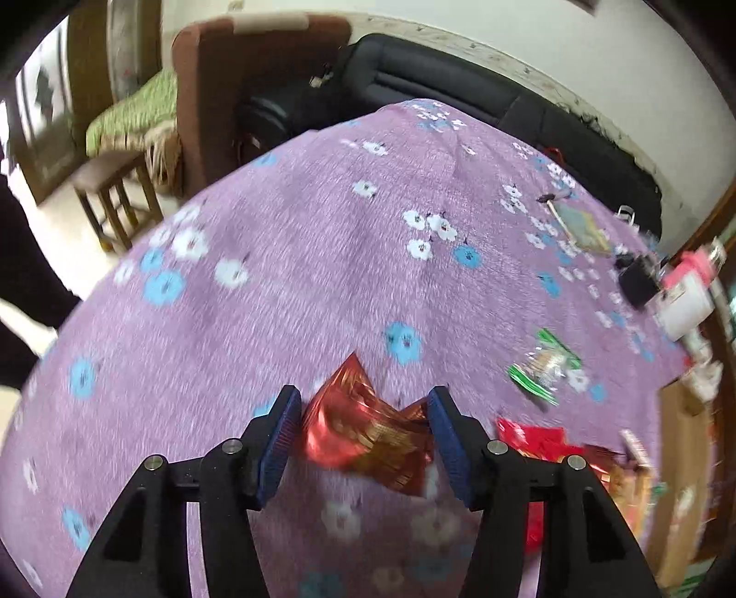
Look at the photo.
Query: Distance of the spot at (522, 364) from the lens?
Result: 169 millimeters.
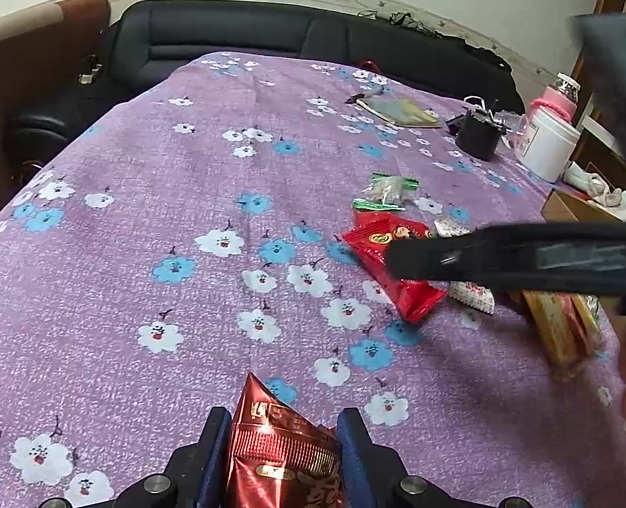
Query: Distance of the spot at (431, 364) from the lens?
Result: 174 millimeters.
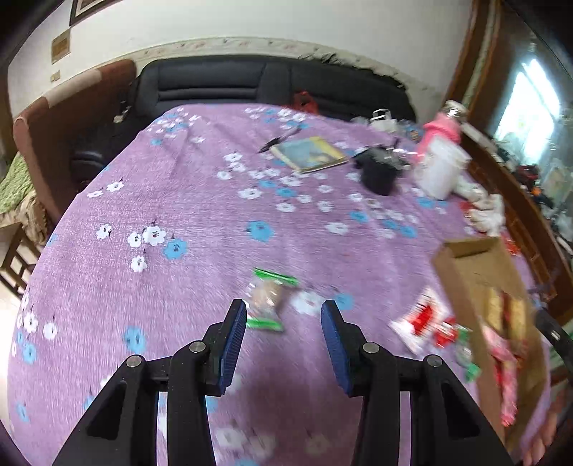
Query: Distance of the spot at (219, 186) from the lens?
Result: 259 millimeters.
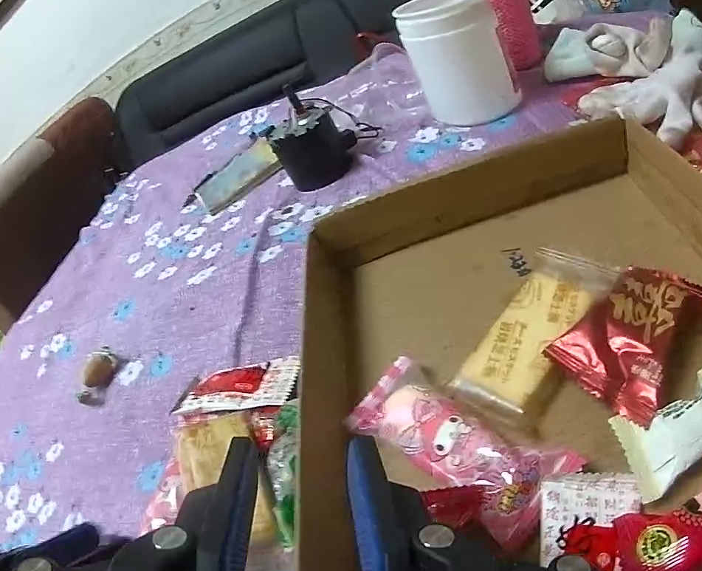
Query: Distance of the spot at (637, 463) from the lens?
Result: 122 millimeters.
